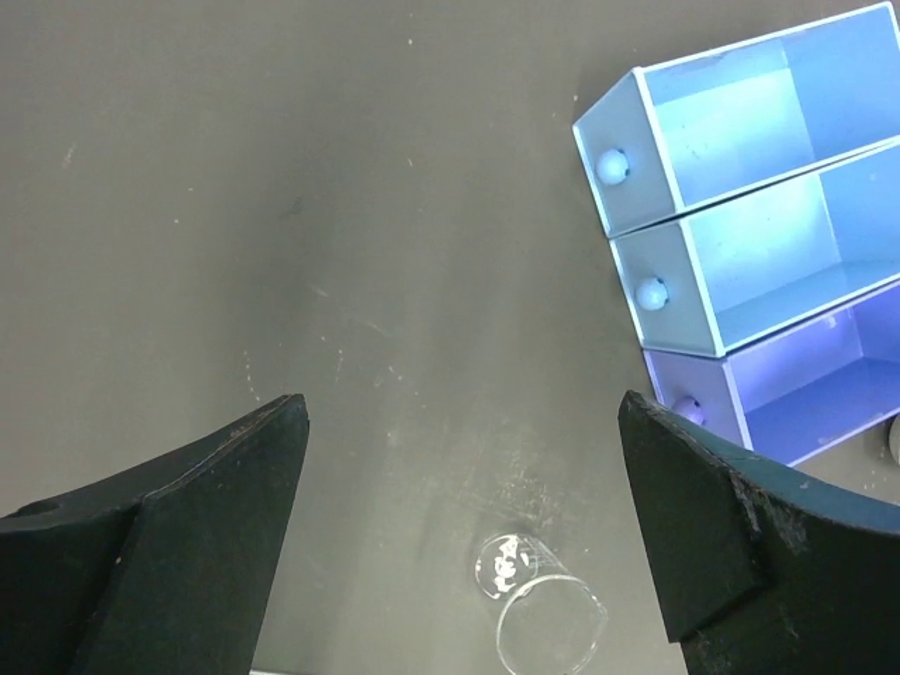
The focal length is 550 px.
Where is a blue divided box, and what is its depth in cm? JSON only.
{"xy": [692, 132], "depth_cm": 35.2}
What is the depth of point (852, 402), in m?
0.336
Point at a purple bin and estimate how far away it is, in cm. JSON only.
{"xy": [817, 383], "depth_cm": 37.7}
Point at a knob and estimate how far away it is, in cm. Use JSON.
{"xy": [613, 169], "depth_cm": 30.1}
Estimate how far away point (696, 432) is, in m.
0.110
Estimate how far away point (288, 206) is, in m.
0.303
